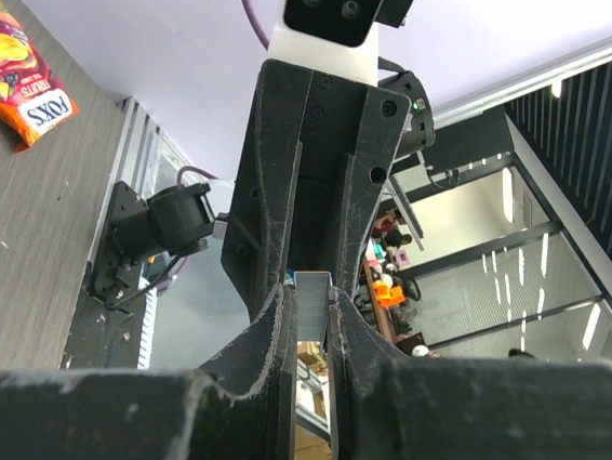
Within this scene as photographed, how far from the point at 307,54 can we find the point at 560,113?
4037 mm

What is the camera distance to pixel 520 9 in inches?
26.35

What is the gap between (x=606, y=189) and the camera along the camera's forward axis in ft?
10.729

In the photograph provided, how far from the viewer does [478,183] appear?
4063mm

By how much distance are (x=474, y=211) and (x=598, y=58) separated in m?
3.456

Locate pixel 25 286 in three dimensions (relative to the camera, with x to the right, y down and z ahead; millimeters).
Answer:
(-283, 57, 433)

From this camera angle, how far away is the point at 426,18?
0.664 m

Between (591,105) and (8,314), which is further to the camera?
(591,105)

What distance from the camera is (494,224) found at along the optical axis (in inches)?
155.19

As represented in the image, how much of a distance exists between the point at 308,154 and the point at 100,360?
0.409 meters

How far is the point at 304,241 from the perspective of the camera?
0.221 m

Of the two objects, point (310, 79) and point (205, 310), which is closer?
point (310, 79)

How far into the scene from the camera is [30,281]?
0.440m

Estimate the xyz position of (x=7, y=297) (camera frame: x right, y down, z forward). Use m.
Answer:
(-0.286, 0.064, 0.410)

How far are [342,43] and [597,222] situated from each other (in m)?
4.178

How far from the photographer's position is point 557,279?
3704 millimetres

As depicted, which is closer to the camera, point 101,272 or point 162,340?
point 101,272

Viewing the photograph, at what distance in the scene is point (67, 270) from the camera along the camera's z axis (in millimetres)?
492

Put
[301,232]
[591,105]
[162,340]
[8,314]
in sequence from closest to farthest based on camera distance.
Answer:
1. [301,232]
2. [8,314]
3. [162,340]
4. [591,105]

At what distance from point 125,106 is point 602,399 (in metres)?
0.837

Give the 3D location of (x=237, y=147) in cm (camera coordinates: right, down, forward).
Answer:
(-14.3, -17.1, 89.8)

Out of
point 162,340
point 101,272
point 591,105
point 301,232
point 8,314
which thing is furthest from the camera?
point 591,105

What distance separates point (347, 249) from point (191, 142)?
765 millimetres
